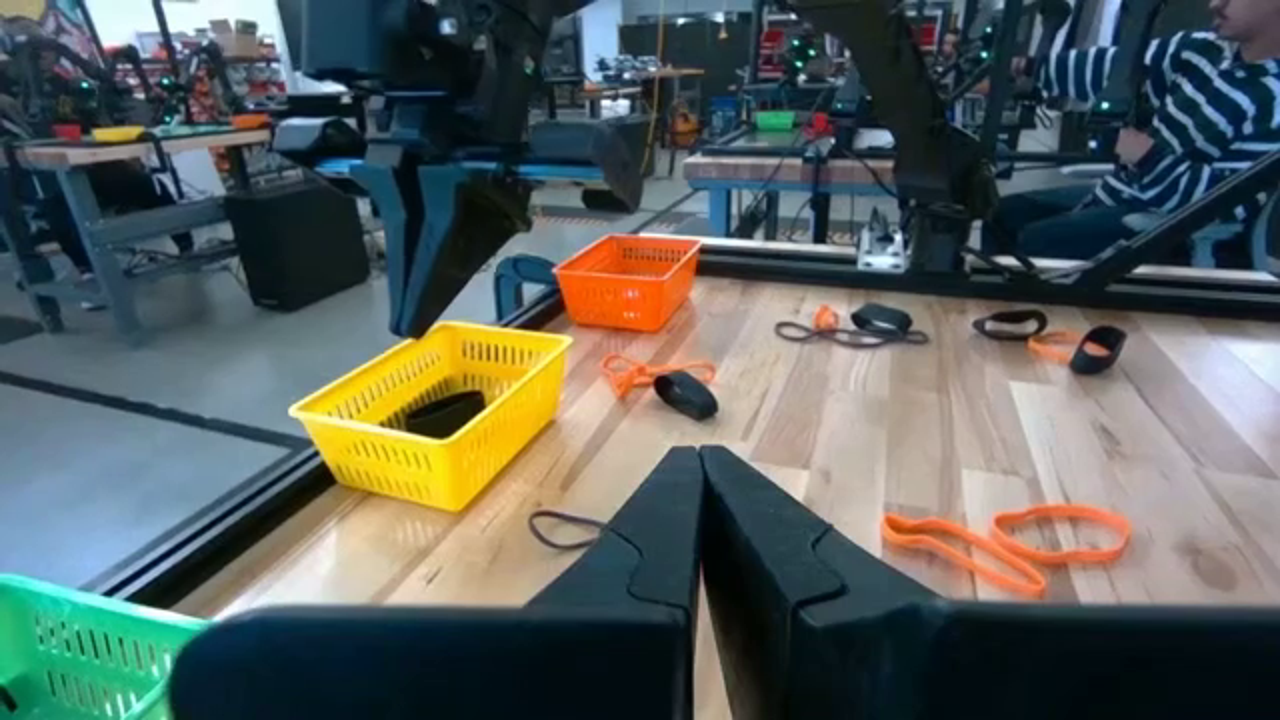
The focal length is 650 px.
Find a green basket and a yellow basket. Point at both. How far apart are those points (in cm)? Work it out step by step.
Green basket: pixel (91, 647), depth: about 23.8 cm
Yellow basket: pixel (501, 361), depth: about 47.7 cm
Gap in the image plane: about 14.7 cm
Depth gap = 47.7 - 23.8 = 23.9 cm
Straight-line distance = sqrt(gap in the image plane^2 + depth gap^2) = sqrt(14.7^2 + 23.9^2) = 28.1 cm
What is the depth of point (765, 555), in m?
0.07
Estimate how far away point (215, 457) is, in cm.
203.5
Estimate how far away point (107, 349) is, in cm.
287.7
